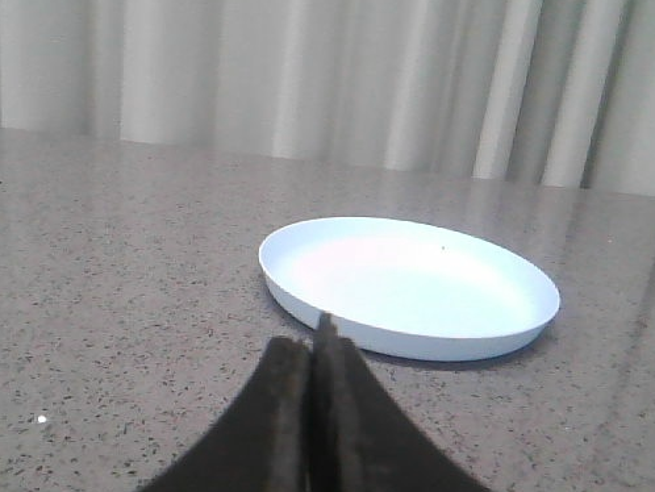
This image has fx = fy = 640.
Work out whether the spot at (129,46) or the plate seen at (408,286) is the more distant one. Answer: The spot at (129,46) is farther.
Work out whether the spot at (137,478) or the spot at (380,115) is the more distant one. Answer: The spot at (380,115) is farther.
camera to the spot at (105,58) distance pls
I need it in centimetres. Answer: It's about 72.0 cm away.
distance the plate seen at (408,286) and the spot at (129,46)
I need it in centimetres. Answer: About 45.5 cm.
Let me know the depth of the spot at (578,80). I need it in centimetres. Answer: 73.1 cm or so.
